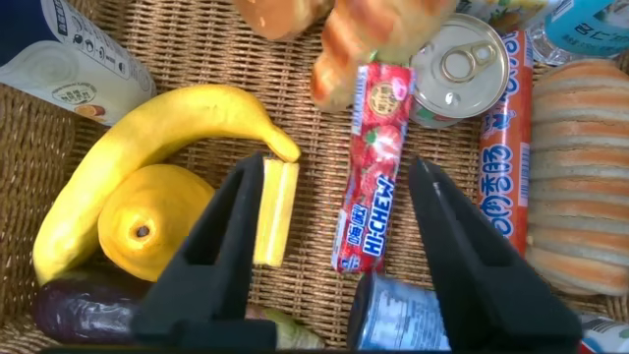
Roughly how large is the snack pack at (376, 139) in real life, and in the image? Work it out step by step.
Actual size ≈ 12.0 cm
Endpoints: (358, 270), (387, 65)
Size in pixels = sqrt((387 - 358)^2 + (270 - 65)^2) = 207 px
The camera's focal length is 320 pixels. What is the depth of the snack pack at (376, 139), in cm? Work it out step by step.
Depth = focal length * actual size / size in pixels = 320 * 12.0 / 207 = 18.6 cm
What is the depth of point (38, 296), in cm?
18.6
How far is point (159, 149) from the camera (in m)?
0.20
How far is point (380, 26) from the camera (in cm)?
17.0
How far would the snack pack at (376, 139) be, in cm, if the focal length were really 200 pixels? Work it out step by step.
Depth = focal length * actual size / size in pixels = 200 * 12.0 / 207 = 11.6 cm
